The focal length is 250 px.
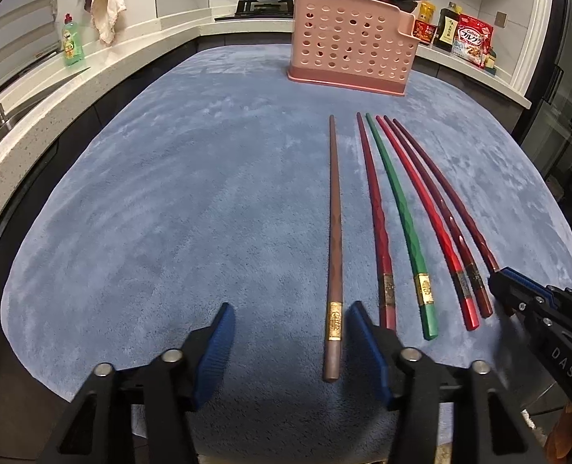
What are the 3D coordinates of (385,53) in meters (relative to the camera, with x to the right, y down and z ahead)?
(0.138, -0.254, 0.269)

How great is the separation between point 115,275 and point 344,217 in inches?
5.94

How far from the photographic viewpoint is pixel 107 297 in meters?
0.118

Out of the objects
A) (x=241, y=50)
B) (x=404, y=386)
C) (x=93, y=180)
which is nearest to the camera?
(x=404, y=386)

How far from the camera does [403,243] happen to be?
0.152m

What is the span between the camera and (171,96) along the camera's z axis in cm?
27.6

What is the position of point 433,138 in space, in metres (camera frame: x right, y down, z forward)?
(0.176, -0.114, 0.249)

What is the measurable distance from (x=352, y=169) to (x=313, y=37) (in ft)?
0.723

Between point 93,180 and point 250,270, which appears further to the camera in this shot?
point 93,180

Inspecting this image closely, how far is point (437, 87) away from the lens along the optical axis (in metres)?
0.423

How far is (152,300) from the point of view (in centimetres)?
12.0

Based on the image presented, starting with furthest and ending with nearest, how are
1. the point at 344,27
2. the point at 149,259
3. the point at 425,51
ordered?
the point at 425,51 → the point at 344,27 → the point at 149,259

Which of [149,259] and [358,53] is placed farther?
[358,53]

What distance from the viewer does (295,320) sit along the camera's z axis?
0.394ft

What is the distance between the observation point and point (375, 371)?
0.074 metres

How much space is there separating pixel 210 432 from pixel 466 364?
5.60 inches

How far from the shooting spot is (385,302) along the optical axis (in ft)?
0.406

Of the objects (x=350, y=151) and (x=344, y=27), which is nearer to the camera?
(x=350, y=151)

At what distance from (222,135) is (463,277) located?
224mm

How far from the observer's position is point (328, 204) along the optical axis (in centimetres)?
16.8

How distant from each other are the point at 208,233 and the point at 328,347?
0.095 meters

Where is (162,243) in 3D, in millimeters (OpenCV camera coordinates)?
(-77, 6, 142)

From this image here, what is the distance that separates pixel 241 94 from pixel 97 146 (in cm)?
18.2
